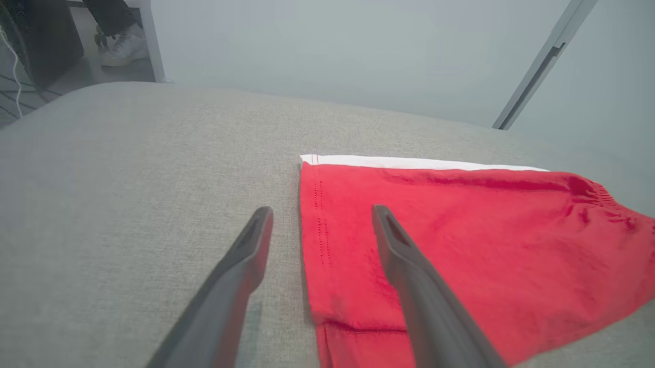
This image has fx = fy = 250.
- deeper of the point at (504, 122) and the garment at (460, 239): The point at (504, 122)
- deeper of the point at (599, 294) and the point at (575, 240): The point at (575, 240)
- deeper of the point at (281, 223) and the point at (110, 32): The point at (110, 32)
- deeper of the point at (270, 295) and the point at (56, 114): The point at (56, 114)
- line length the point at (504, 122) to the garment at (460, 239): 0.727 m
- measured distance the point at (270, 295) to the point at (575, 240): 0.242 m
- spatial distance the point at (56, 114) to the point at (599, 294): 0.528 m
